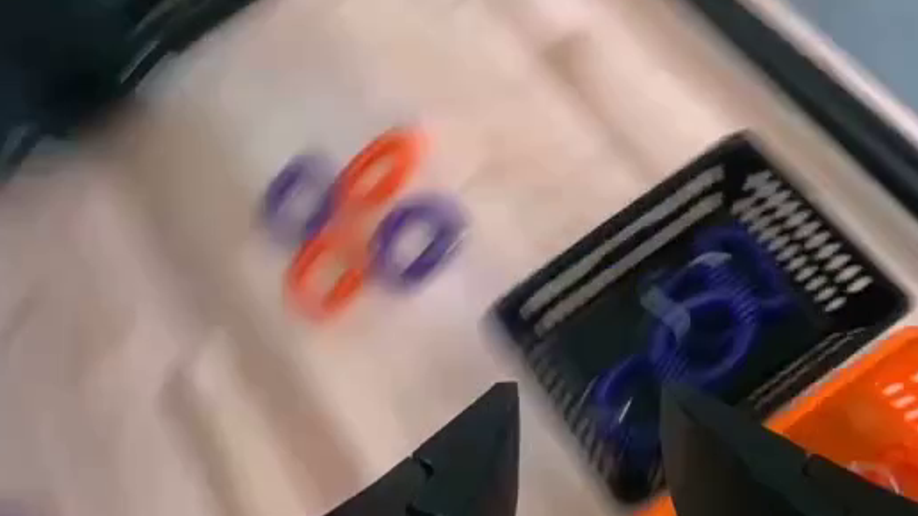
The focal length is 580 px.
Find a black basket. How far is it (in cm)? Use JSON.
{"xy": [721, 260], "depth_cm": 30.1}
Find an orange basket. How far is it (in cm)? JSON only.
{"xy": [902, 419], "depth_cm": 27.1}
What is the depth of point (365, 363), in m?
0.33
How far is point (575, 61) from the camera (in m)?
0.37
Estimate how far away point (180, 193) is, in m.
0.39
